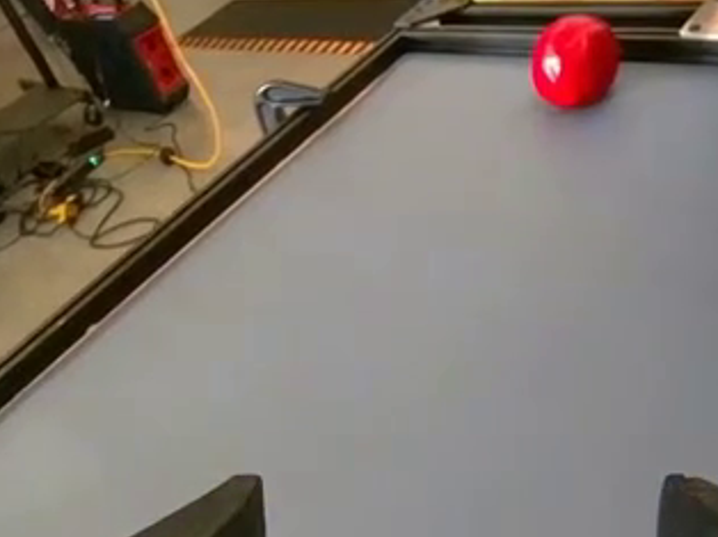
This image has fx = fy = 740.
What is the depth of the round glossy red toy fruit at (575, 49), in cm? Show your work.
True size ≈ 6.8 cm
Opposite edges: (575, 17), (575, 106)
Size in pixels = 106 − 17 = 89 px
Depth = focal length × true size ÷ size in pixels = 740 × 6.8 ÷ 89 = 56.5 cm
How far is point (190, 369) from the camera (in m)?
0.50
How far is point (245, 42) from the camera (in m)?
3.41
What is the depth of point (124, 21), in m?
2.90
